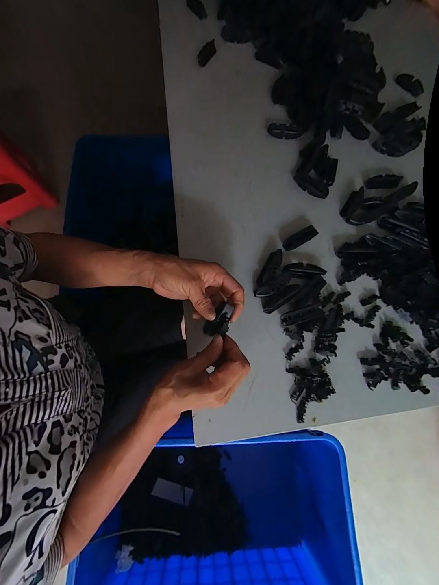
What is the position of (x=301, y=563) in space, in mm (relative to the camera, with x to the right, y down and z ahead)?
(236, 779, 666)

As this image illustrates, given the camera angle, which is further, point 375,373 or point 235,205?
point 235,205

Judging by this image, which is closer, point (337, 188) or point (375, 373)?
point (375, 373)

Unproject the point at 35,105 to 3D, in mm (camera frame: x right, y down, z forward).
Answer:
(-995, -1015, 1255)

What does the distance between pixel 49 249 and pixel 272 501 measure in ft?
3.182

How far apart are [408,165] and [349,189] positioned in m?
0.138

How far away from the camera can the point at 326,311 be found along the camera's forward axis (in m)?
0.377

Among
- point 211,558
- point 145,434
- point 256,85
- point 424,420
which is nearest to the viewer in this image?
point 145,434

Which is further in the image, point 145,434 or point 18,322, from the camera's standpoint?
point 145,434

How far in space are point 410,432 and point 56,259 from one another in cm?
125.8

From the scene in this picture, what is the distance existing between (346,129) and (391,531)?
125.7 centimetres

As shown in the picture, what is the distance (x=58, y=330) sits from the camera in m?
0.239

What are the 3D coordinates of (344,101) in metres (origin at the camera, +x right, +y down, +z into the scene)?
(0.268, -0.411, 0.497)

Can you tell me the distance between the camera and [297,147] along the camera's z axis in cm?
47.6

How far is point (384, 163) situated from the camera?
486mm

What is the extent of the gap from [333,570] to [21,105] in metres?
2.257

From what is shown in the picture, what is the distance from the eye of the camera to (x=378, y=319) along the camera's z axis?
38.7 centimetres

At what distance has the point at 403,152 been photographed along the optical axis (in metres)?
0.487

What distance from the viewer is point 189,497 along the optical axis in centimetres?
72.0

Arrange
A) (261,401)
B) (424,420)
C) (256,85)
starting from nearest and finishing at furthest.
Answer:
(261,401)
(256,85)
(424,420)

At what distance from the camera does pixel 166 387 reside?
0.871 ft

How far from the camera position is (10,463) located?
179mm

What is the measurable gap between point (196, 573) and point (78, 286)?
0.847 metres
